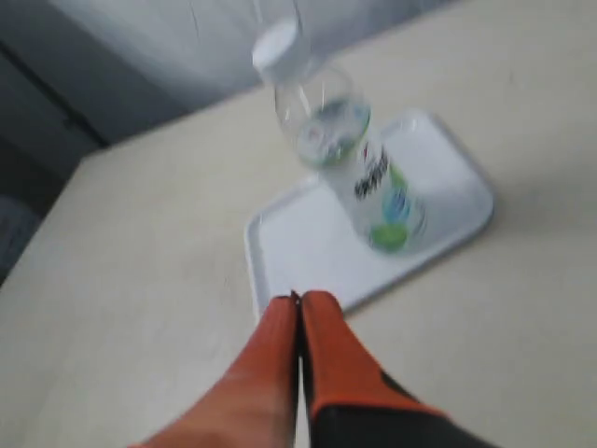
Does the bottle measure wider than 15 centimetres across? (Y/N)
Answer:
N.
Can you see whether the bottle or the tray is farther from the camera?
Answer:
The tray.
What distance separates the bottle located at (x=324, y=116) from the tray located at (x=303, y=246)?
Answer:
22.5 centimetres.
